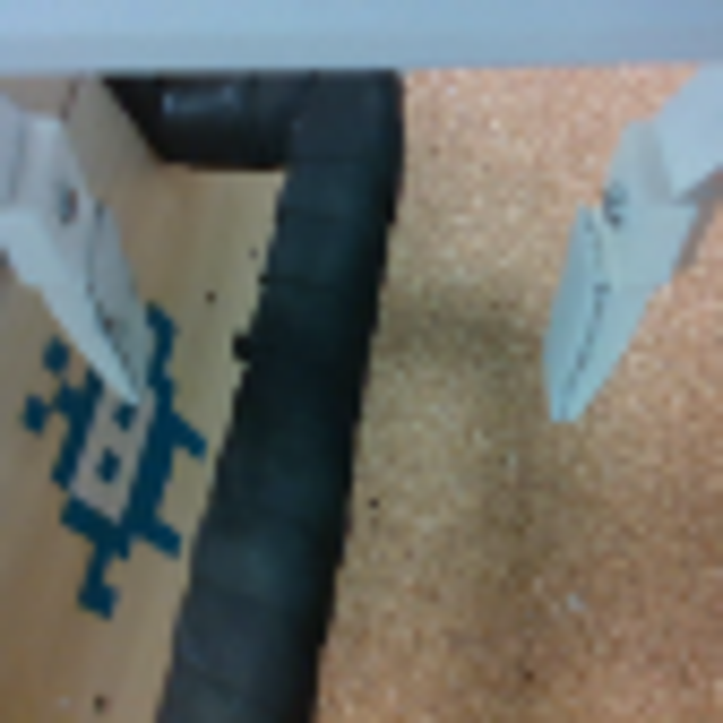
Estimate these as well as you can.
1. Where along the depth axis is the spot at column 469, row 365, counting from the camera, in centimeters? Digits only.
36.3
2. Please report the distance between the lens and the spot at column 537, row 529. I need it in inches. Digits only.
12.7
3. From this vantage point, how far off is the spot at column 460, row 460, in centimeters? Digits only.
34.5
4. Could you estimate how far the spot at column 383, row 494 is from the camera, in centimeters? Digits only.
34.7
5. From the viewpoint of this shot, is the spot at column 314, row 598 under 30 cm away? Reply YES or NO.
YES
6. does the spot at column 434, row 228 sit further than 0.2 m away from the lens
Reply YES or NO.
YES
